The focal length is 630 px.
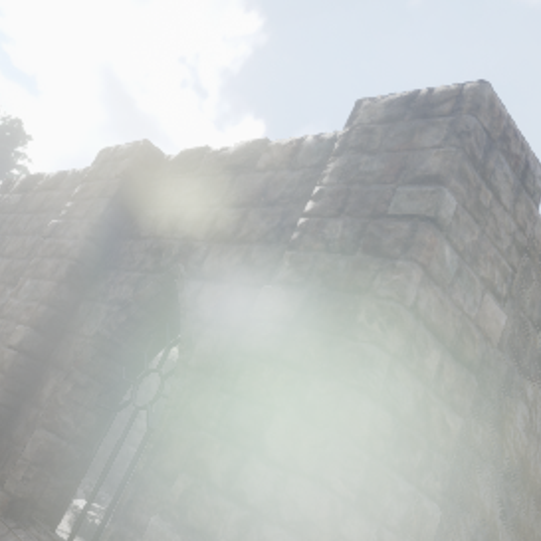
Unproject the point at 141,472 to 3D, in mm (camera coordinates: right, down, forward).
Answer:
(-1156, 1781, 5586)

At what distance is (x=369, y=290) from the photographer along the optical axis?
4.67m

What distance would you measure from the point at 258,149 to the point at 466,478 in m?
4.00

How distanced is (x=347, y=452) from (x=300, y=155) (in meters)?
3.53

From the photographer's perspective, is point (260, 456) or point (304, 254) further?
point (304, 254)

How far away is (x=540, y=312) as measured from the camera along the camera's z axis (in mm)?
6516

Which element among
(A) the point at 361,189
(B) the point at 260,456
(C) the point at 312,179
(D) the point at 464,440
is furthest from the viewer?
(C) the point at 312,179

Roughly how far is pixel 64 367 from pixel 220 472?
3.58 m

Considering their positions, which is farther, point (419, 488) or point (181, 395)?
point (181, 395)

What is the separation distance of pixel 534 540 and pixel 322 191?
407cm

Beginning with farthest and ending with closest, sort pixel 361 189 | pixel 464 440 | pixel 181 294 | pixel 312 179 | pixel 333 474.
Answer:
pixel 181 294 > pixel 312 179 > pixel 464 440 > pixel 361 189 > pixel 333 474

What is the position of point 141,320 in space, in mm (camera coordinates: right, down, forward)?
(-1507, 568, 7231)

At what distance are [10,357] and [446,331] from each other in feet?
17.6

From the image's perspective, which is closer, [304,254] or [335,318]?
[335,318]

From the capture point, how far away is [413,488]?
4691 millimetres

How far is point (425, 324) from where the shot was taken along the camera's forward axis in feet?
15.4

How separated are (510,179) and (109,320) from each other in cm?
449

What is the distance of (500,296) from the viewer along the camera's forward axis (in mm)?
5388

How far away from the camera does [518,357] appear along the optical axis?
6.26m

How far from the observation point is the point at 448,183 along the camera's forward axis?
15.8ft

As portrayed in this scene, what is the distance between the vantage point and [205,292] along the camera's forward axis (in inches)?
256

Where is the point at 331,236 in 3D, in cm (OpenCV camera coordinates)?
(48, -28, 521)

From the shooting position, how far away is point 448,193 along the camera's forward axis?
4767 millimetres
